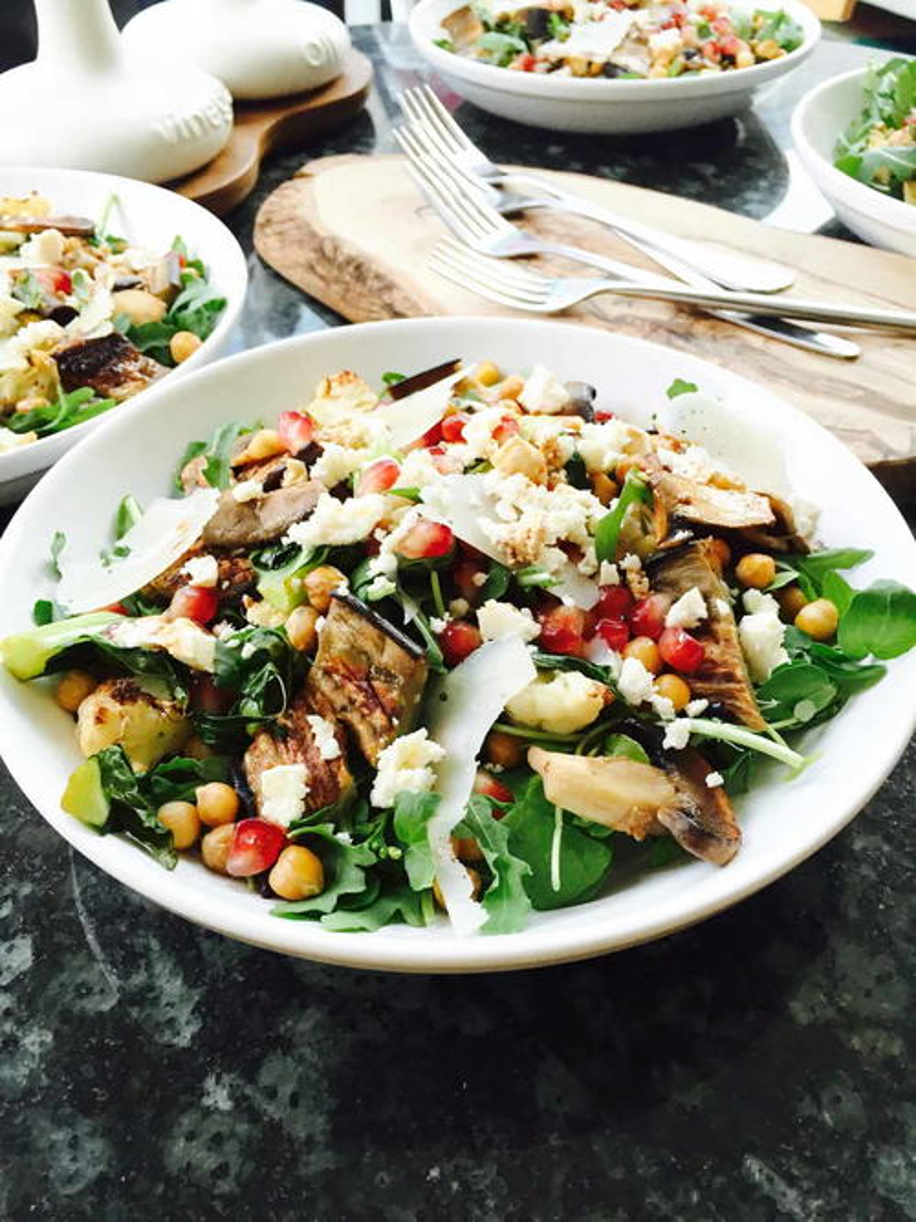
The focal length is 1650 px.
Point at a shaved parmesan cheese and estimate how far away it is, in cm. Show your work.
Location: (462, 750)
Opposite edges: (455, 929), (488, 643)
Span in pixels = √((488 - 455)² + (929 - 643)²) = 288 px
Real span ≈ 6.8 cm
Distance = focal length · real span / span in pixels = 1650 · 6.8 / 288 = 39.0 cm
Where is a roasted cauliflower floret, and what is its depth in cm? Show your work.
Location: (130, 724)
Opposite edges: (79, 711), (187, 737)
Span in pixels = √((187 - 79)² + (737 - 711)²) = 111 px
Real span ≈ 2.7 cm
Distance = focal length · real span / span in pixels = 1650 · 2.7 / 111 = 40.1 cm
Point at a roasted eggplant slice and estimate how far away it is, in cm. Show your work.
Location: (711, 631)
Opposite edges: (682, 548), (752, 728)
Span in pixels = √((752 - 682)² + (728 - 548)²) = 193 px
Real span ≈ 4.8 cm
Distance = focal length · real span / span in pixels = 1650 · 4.8 / 193 = 41.0 cm
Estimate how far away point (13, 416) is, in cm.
52.9
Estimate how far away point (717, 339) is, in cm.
58.6
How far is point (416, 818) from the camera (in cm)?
37.5
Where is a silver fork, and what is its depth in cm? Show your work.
Location: (523, 242)
Opposite edges: (413, 176), (856, 356)
Span in pixels = √((856 - 413)² + (356 - 176)²) = 478 px
Real span ≈ 19.0 cm
Distance = focal length · real span / span in pixels = 1650 · 19.0 / 478 = 65.6 cm
